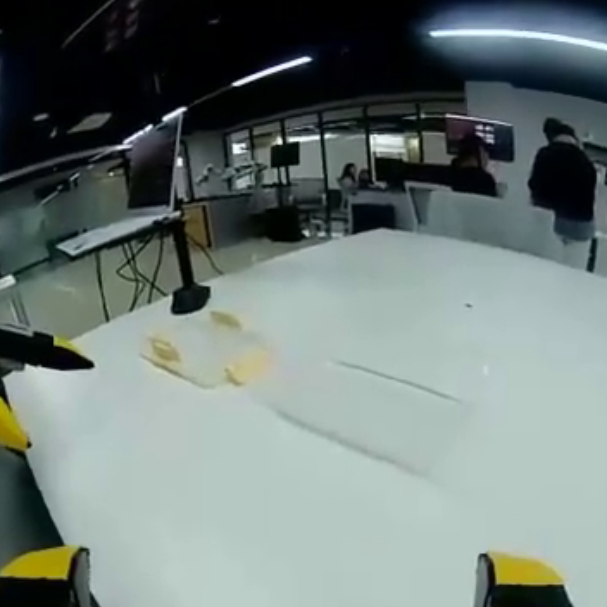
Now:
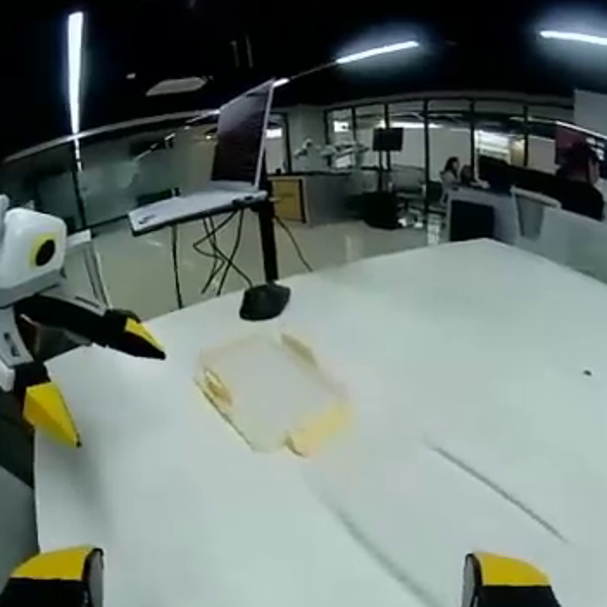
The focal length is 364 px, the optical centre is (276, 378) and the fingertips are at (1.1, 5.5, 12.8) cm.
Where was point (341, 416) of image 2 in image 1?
[269, 356]
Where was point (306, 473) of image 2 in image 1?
[249, 393]
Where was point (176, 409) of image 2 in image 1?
[127, 378]
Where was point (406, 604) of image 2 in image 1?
[346, 456]
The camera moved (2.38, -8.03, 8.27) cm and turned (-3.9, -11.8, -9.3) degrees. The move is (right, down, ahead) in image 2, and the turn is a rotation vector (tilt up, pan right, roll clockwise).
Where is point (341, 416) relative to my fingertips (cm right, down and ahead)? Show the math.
Match in image 1: (269, 356)
Lens distortion: small
Corrected for the turn = (269, 356) rotated by (3.9, 11.8, 9.3) degrees = (350, 336)
Shift in y = 336 - 416 = -80 px
Pixels from centre = 336 - 378 = -42 px
Depth = (focal length * move down - pixels from centre * move ahead) / shift = (364 * (-8.03) - (-42) * 8.27) / (-80) = (-2922.92 - (-347.34)) / (-80) = -2575.58 / (-80) = 32.2 cm
Right of the camera ≈ 5.9 cm
Down from the camera ≈ 3.4 cm
Offset = (right, down, depth) - fingertips = (5.9, 3.4, 32.2) - (1.1, 5.5, 12.8) = (4.8, -2.1, 19.4) cm
Between the fingers? no
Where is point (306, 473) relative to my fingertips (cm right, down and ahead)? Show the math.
Match in image 1: (249, 393)
Lens distortion: small
Corrected for the turn = (249, 393) rotated by (3.9, 11.8, 9.3) degrees = (324, 370)
Shift in y = 370 - 473 = -103 px
Pixels from centre = 370 - 378 = -8 px
Depth = (focal length * move down - pixels from centre * move ahead) / shift = (364 * (-8.03) - (-8) * 8.27) / (-103) = (-2922.92 - (-66.16)) / (-103) = -2856.76 / (-103) = 27.7 cm
Right of the camera ≈ 2.3 cm
Down from the camera ≈ 7.5 cm
Offset = (right, down, depth) - fingertips = (2.3, 7.5, 27.7) - (1.1, 5.5, 12.8) = (1.2, 2.0, 14.9) cm
Between the fingers? no
